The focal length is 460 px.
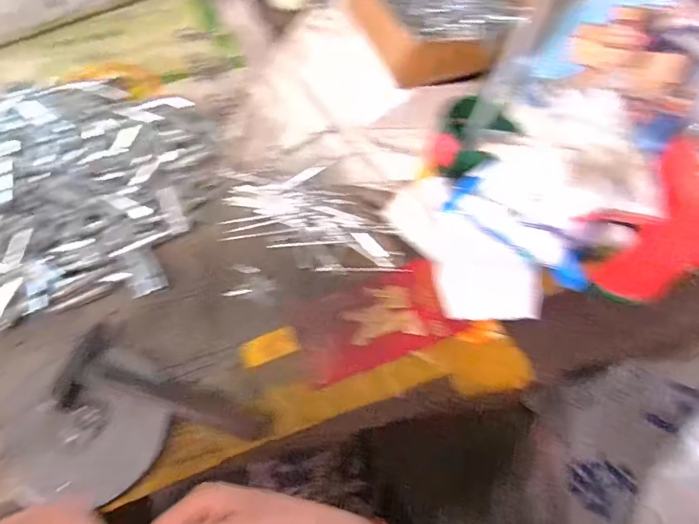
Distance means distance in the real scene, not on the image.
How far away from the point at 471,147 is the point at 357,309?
177mm

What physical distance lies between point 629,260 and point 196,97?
1.645ft

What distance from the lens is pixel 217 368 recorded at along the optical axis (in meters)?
0.404

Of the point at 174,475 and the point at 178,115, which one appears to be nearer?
the point at 174,475

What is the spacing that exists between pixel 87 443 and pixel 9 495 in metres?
0.063

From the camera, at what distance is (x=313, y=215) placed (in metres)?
0.485

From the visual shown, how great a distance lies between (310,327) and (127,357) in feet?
0.540

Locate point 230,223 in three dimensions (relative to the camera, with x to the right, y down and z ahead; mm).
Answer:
(-126, -41, 480)

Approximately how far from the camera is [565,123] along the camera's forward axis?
0.398 meters

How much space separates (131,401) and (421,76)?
40.5cm

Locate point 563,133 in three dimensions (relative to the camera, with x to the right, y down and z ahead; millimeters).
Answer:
(173, -105, 395)

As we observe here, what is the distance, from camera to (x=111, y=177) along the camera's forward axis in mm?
458

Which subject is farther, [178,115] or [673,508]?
[178,115]

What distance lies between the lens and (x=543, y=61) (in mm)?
502

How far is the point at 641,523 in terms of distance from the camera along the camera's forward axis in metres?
0.443

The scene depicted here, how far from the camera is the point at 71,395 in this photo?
14.37 inches

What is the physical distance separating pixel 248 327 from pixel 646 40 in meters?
0.485

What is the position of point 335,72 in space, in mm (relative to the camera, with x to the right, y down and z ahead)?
(-19, -248, 607)

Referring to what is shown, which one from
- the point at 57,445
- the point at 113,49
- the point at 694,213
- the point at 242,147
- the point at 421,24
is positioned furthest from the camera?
the point at 113,49

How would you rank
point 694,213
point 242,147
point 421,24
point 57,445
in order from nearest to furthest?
point 57,445
point 694,213
point 421,24
point 242,147

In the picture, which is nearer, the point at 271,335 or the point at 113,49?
the point at 271,335

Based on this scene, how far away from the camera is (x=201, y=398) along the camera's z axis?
15.29 inches

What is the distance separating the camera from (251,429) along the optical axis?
1.271 feet
